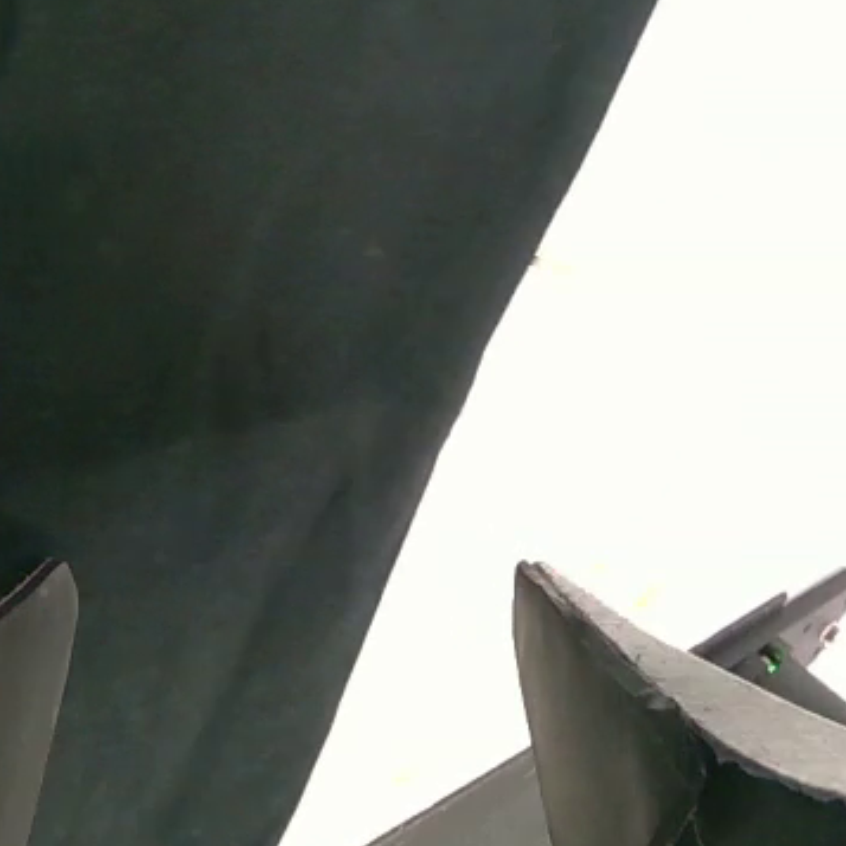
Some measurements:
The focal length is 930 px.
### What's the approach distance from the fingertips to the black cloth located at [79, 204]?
About 21 mm along the axis.

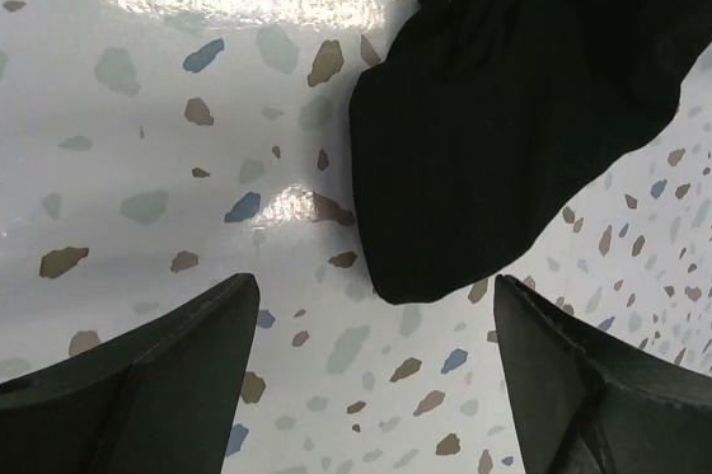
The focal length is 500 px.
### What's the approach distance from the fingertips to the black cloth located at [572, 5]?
About 142 mm along the axis.

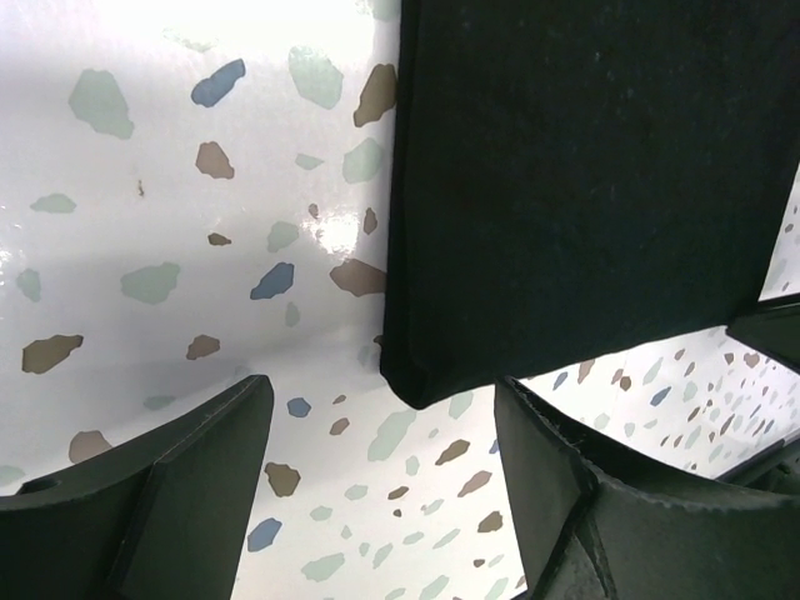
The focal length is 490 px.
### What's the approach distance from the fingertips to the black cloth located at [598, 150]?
About 89 mm along the axis.

